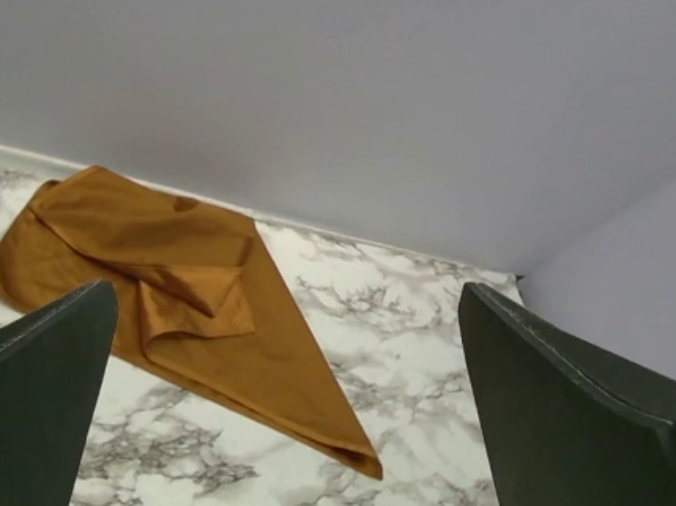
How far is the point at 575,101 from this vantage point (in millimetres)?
767

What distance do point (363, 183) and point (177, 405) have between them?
0.376 m

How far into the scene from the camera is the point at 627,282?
986 mm

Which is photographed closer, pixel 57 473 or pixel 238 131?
pixel 57 473

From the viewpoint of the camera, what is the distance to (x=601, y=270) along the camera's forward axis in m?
1.030

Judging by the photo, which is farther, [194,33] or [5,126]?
[5,126]

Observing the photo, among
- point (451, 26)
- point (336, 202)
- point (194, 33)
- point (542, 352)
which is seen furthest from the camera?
point (336, 202)

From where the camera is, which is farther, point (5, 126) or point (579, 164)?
point (579, 164)

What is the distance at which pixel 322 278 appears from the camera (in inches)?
32.94

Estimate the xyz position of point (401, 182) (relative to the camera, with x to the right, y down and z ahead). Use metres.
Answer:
(0.085, -0.097, 0.843)

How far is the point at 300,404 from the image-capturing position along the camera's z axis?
2.316 feet

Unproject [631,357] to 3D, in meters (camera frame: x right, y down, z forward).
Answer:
(0.445, 0.157, 0.962)

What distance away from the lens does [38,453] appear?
0.109 m

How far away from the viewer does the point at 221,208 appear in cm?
77.7

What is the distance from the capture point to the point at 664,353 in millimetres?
922

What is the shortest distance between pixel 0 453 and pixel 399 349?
0.772 metres

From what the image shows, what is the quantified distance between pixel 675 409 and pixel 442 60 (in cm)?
64.4

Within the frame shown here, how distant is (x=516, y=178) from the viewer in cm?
88.4

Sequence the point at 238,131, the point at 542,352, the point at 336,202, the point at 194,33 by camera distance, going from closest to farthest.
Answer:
the point at 542,352 → the point at 194,33 → the point at 238,131 → the point at 336,202

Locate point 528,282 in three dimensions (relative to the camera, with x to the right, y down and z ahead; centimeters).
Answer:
(34.8, 5.4, 114.9)

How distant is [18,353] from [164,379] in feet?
1.824

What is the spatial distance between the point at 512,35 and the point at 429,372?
0.449 m

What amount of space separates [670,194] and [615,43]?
349mm
